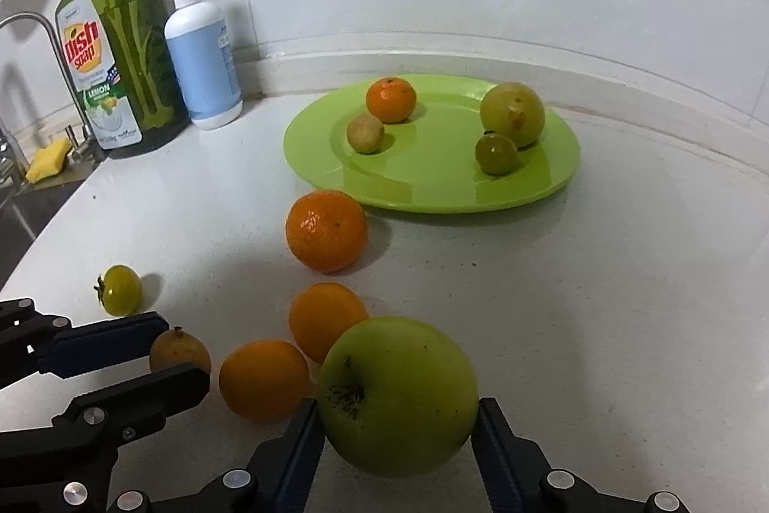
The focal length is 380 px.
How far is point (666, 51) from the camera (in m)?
0.25
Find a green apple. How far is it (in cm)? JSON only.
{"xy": [397, 395], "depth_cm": 9.6}
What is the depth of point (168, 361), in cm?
12.2
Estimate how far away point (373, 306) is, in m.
0.18
